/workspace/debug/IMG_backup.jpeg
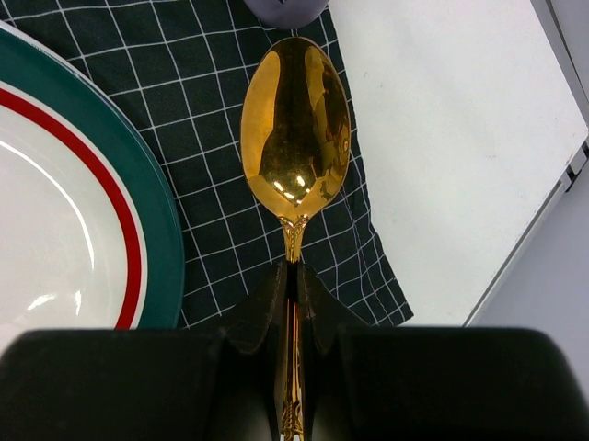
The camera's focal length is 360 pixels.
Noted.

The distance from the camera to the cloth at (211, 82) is 17 cm.
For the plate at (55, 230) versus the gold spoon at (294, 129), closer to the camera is the gold spoon.
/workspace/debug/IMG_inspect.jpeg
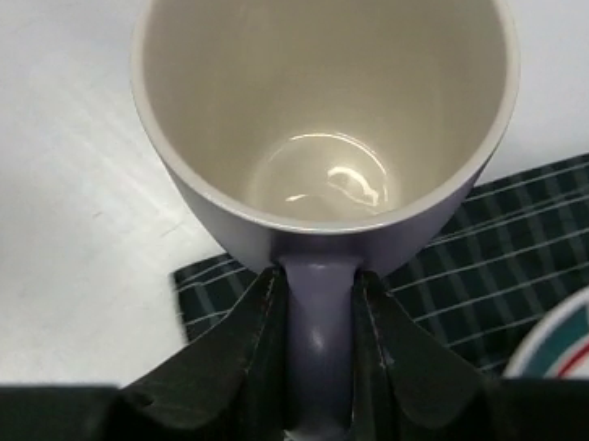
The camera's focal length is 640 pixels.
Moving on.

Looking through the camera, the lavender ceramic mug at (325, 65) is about 18 cm away.
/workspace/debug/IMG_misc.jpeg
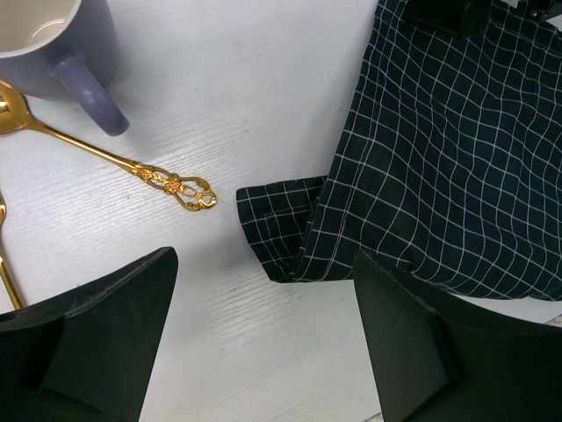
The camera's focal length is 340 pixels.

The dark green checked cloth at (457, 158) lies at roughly 28 cm from the camera.
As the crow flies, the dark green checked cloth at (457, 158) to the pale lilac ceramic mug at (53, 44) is 28 cm.
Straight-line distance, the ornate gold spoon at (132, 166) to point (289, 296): 15 cm.
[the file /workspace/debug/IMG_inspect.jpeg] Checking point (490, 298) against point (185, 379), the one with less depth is point (185, 379).
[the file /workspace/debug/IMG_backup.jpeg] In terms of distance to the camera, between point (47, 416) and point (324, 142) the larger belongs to point (324, 142).
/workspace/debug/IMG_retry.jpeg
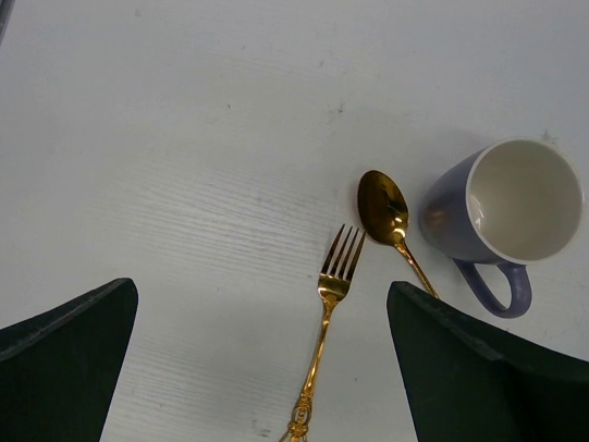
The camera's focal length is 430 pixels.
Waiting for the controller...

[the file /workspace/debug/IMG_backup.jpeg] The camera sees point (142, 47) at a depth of 15 cm.
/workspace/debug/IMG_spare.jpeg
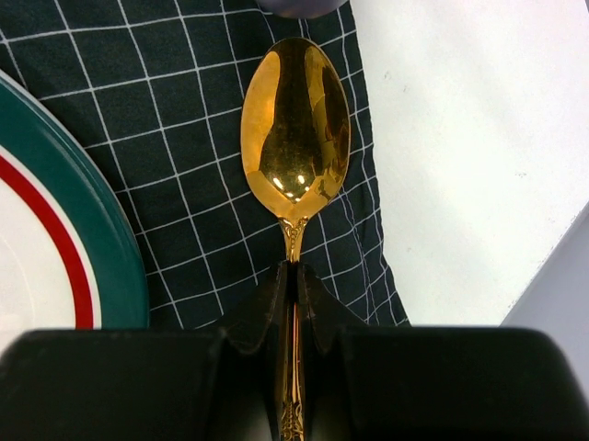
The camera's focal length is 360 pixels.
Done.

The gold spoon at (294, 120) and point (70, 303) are 10 cm apart.
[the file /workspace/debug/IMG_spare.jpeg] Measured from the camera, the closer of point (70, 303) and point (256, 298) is point (256, 298).
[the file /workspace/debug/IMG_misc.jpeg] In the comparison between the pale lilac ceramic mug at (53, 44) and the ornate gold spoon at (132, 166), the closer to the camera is the pale lilac ceramic mug.
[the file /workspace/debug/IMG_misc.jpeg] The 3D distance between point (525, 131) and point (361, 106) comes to 18 cm.
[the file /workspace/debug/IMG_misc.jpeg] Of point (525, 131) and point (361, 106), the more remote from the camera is point (525, 131).
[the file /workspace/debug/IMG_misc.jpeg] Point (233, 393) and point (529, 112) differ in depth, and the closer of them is point (233, 393).
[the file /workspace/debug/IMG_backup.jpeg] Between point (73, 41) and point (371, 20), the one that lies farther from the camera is point (371, 20).
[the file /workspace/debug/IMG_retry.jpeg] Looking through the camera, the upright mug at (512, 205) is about 33 cm away.
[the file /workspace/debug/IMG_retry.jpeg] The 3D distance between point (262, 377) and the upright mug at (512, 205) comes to 23 cm.
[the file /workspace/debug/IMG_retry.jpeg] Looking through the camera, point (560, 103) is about 40 cm away.
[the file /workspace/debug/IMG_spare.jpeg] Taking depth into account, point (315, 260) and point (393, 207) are 5 cm apart.
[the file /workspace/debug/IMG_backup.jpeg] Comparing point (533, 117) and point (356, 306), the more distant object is point (533, 117).
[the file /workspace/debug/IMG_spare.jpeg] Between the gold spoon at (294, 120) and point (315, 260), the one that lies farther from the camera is point (315, 260).
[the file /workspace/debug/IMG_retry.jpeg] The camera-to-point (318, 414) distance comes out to 34 cm.
